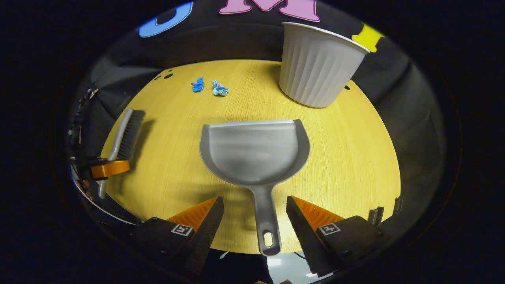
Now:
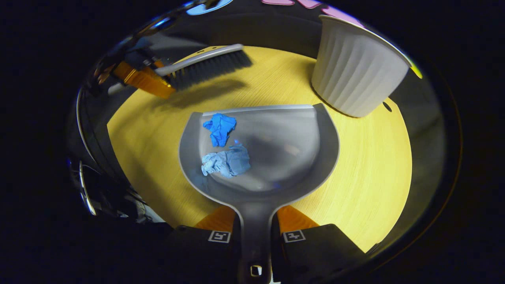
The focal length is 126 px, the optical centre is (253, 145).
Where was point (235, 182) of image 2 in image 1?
[267, 174]
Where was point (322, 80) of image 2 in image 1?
[288, 84]
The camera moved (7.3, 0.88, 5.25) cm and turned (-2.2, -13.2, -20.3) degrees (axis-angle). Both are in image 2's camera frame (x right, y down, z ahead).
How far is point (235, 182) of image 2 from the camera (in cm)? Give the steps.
Match in image 1: (267, 174)
Lens distortion: too large to triangulate
Depth ≈ 15.1 cm
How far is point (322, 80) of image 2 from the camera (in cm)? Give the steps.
Match in image 1: (288, 84)
Lens distortion: too large to triangulate
Depth ≈ 19.1 cm
